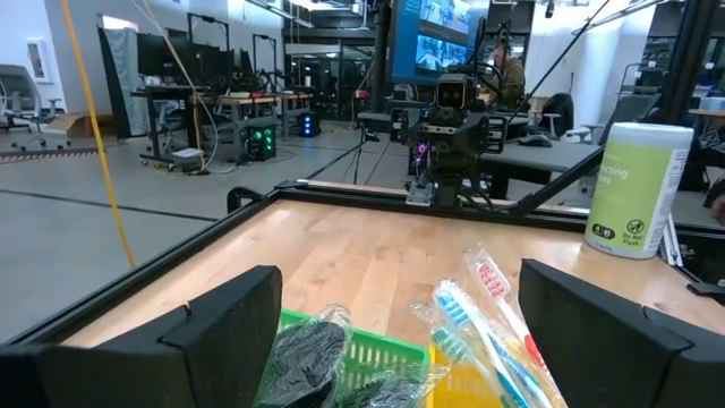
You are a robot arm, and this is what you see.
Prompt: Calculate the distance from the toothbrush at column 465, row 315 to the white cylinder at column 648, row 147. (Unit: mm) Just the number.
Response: 470

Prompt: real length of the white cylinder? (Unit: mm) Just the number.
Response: 209

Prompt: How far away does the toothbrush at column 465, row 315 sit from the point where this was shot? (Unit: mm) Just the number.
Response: 280

